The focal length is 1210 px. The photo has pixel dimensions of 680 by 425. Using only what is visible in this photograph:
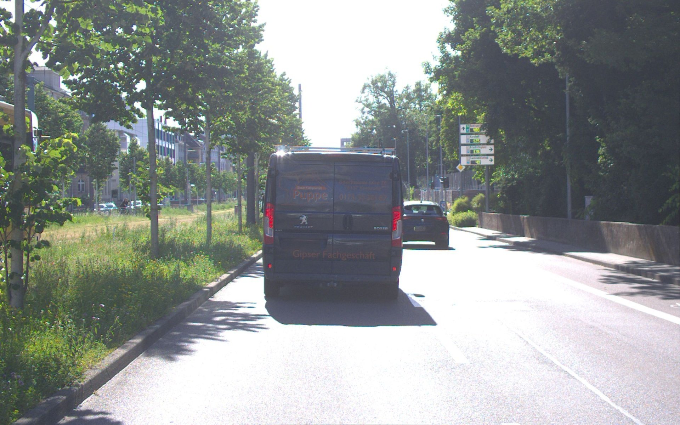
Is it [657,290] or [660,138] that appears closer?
[657,290]

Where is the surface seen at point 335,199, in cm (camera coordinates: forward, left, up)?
(1682, 3, 12)

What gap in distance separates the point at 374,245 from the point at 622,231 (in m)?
16.1

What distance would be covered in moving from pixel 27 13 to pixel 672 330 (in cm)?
814

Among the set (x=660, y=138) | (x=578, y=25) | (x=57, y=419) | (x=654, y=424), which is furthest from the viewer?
(x=578, y=25)

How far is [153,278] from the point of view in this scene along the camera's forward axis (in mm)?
16057

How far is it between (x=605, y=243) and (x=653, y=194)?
3098 millimetres

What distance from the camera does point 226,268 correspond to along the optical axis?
71.3 ft

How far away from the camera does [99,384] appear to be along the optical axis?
361 inches

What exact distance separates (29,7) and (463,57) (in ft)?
122

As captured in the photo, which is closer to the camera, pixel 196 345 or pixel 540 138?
pixel 196 345

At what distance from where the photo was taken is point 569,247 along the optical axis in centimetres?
3581

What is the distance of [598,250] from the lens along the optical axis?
107 ft

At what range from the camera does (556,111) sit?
1981 inches

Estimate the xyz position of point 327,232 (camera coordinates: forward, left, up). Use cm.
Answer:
(1689, 14, -33)

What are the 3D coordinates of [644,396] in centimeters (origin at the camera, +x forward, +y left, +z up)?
(958, -242, -148)

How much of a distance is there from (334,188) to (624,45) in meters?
15.4

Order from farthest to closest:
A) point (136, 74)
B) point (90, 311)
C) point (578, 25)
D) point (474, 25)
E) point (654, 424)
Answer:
point (474, 25), point (578, 25), point (136, 74), point (90, 311), point (654, 424)

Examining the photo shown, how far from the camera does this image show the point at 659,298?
19082 mm

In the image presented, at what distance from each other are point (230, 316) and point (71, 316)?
11.5ft

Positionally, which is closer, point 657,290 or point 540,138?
point 657,290

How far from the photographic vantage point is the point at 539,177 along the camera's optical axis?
52.7m

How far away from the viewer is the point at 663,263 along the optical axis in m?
26.8
